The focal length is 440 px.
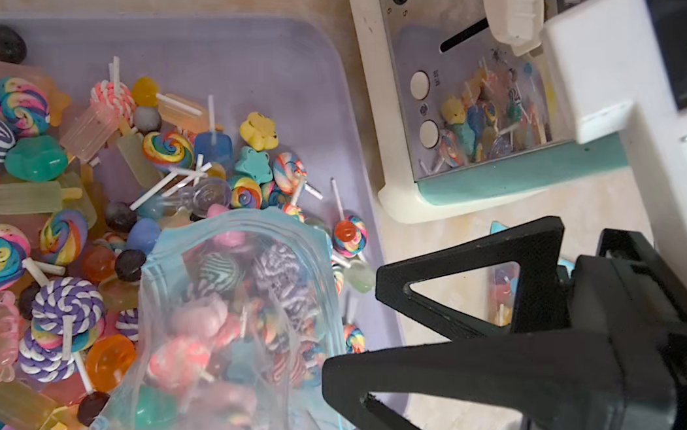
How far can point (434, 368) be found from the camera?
12.1cm

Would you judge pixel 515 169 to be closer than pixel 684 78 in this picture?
No

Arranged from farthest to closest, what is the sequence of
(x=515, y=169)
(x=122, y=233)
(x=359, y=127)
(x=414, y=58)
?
(x=359, y=127), (x=414, y=58), (x=515, y=169), (x=122, y=233)

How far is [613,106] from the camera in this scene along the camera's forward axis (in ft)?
0.384

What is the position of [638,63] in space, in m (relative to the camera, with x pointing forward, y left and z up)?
(0.115, -0.074, 0.035)

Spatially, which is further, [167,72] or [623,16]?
[167,72]

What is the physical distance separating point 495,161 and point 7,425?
257 mm

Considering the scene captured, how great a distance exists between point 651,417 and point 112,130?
9.34 inches

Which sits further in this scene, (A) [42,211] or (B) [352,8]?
(B) [352,8]

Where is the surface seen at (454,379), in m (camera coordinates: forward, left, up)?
(0.118, -0.030, -0.042)

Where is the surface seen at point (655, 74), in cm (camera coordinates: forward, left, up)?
(11.3, -7.7, 3.2)

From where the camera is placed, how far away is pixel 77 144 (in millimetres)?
213

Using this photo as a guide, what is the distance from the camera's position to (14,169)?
0.630 ft

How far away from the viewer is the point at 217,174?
9.74 inches

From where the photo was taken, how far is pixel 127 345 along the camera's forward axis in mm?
187

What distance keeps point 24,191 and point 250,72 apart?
138 millimetres

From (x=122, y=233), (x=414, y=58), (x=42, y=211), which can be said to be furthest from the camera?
(x=414, y=58)

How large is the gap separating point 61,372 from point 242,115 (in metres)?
0.159

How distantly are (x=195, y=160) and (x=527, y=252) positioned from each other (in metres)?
0.174

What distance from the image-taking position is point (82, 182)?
8.29 inches

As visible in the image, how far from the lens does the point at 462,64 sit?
252mm

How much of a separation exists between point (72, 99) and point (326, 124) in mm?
147

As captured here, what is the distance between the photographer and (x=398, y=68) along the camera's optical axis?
0.923ft
